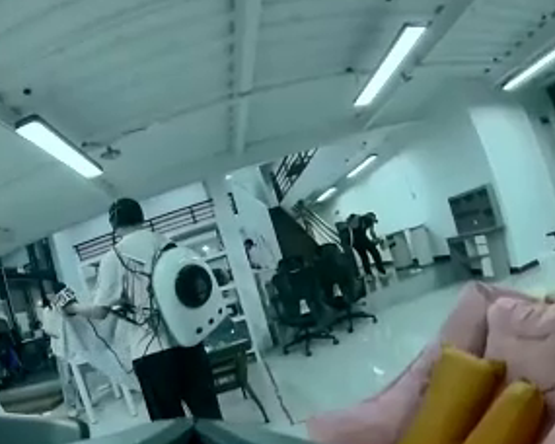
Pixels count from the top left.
> From this vantage point, how far off is the spot at (187, 137)?
333 cm.
> Need to know the nearer one: the spot at (421, 427) or the spot at (184, 133).
The spot at (421, 427).
> From this vantage point, how far off is the spot at (185, 4)?
172 cm.
> Say whether the spot at (398, 211) sits closer to the lens than the spot at (115, 406) does.
No.
> Estimate depth: the spot at (139, 168).
350 cm.
